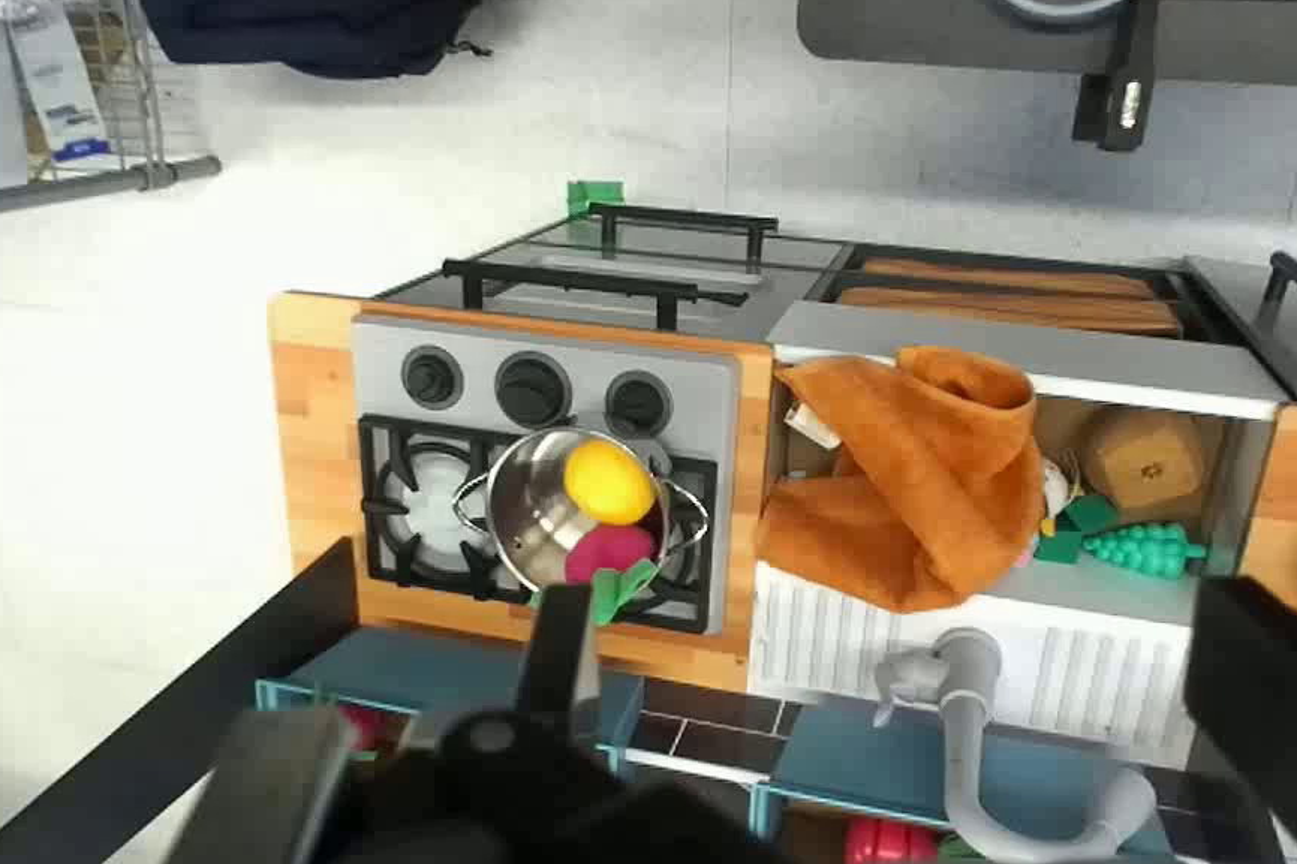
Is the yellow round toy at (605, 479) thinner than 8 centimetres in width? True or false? true
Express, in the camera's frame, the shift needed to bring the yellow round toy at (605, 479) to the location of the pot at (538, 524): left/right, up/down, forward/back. left: 5.3 centimetres, down: 3.0 centimetres, forward: 5.9 centimetres
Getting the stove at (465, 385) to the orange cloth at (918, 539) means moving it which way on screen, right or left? right
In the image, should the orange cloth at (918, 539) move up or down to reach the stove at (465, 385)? up
